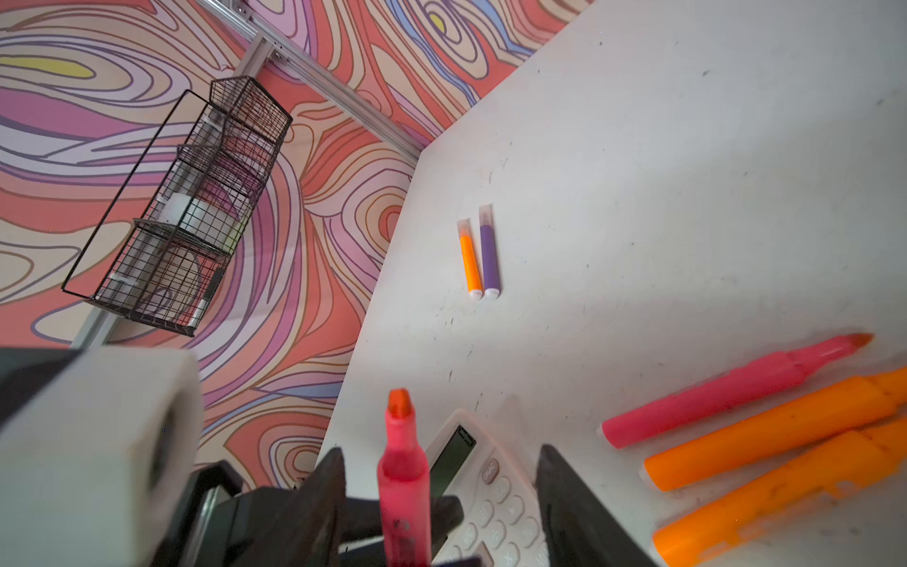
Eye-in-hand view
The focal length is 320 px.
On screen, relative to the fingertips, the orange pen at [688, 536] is lower.
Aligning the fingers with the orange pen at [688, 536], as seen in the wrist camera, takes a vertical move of 77mm down.
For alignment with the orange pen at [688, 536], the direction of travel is right.
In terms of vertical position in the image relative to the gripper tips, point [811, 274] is further up.
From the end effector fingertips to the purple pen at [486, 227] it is 326mm.
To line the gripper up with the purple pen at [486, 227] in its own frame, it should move 68mm right and 32mm down.
